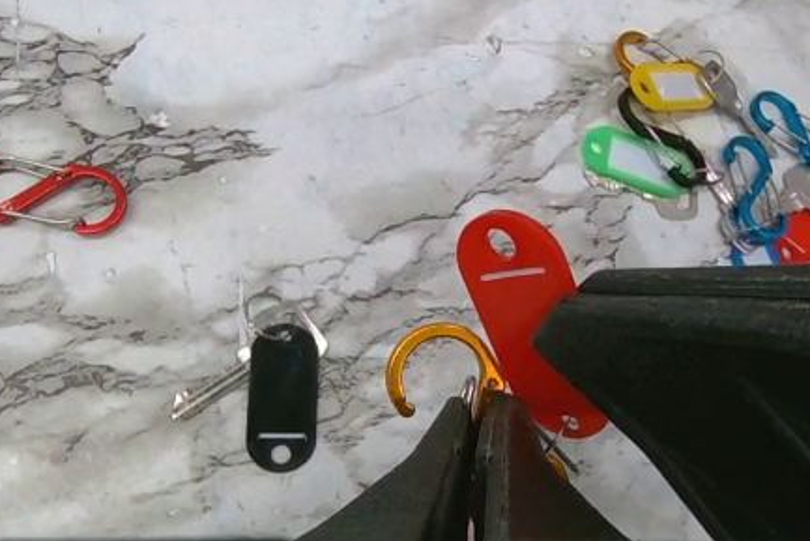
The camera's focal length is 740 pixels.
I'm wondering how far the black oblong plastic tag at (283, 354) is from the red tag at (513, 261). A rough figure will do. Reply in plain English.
Looks like 14 centimetres.
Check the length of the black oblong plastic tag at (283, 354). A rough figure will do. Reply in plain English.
Around 5 centimetres long.
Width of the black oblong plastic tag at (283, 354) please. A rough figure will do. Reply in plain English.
Looks like 2 centimetres.
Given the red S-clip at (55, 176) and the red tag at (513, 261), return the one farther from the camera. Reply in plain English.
The more distant is the red S-clip.
